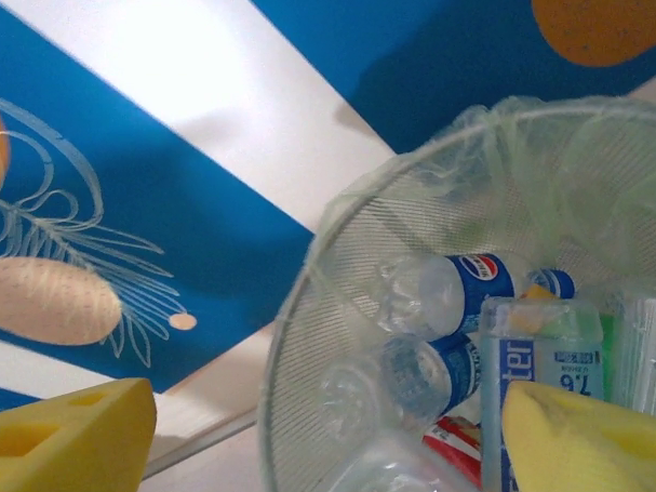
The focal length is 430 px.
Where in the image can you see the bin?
[292,346]

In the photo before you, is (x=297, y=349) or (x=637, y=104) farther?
(x=297, y=349)

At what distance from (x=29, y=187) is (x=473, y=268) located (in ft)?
1.298

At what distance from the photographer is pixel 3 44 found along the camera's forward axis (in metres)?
0.303

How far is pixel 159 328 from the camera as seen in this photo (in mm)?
556

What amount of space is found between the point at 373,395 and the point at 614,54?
32.8cm

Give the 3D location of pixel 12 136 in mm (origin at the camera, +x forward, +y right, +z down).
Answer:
(352, -266, -92)

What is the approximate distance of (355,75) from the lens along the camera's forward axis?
0.341 metres

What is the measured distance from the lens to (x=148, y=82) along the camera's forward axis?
33.0 cm

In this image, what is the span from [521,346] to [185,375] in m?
0.557

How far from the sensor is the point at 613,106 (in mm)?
193

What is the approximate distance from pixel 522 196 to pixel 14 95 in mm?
384

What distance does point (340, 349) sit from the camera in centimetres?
30.0

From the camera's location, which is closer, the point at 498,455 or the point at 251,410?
the point at 498,455

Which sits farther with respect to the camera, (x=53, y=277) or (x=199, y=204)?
(x=53, y=277)

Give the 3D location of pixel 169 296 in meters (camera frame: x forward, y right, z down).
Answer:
(0.513, -0.194, 0.062)

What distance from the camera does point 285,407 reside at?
0.262m

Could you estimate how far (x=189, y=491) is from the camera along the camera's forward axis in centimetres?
71.0
